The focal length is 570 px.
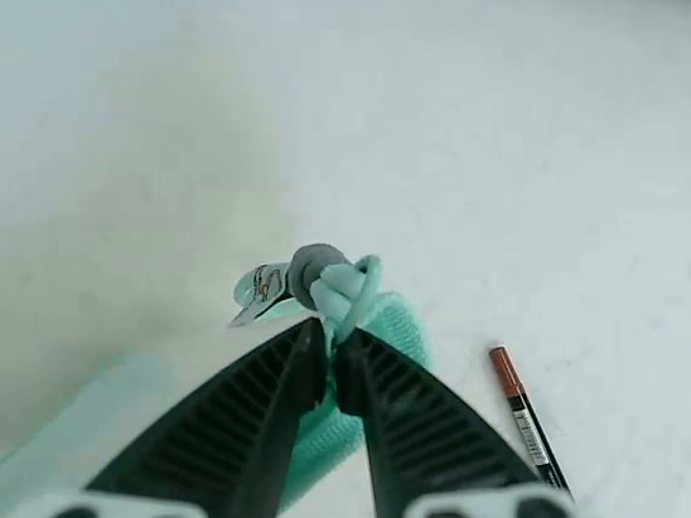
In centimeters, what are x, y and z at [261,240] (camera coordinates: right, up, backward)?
(-4.5, 1.0, -30.7)

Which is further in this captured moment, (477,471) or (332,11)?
(332,11)

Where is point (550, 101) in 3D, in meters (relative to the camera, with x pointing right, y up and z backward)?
(0.115, 0.088, -0.317)

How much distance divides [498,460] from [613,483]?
0.25m

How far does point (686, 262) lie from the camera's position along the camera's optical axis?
1.009 feet

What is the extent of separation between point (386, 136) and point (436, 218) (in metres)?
0.05

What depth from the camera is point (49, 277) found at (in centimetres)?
30.7

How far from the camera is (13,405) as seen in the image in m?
0.30

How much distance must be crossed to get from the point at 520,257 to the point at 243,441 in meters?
0.24

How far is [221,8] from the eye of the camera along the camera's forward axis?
1.071 feet

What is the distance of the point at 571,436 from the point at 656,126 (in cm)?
17.6

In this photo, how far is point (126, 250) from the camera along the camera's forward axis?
12.08 inches

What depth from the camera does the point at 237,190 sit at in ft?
1.02

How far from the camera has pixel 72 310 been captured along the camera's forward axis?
30.4cm

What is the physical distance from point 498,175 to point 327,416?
0.21m

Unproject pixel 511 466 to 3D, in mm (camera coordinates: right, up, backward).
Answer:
(26, -32, -88)

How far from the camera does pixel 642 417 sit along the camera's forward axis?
0.978 feet

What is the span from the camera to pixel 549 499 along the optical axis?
0.258ft

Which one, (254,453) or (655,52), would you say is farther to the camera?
(655,52)

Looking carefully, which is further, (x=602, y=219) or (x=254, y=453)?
(x=602, y=219)

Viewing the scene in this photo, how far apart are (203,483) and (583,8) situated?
335 mm
